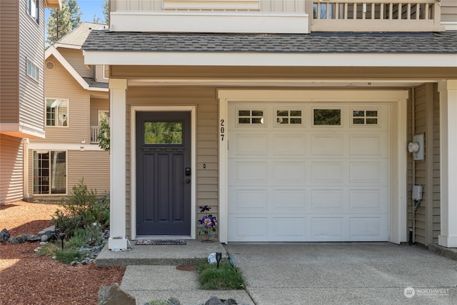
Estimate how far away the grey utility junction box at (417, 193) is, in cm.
692.6
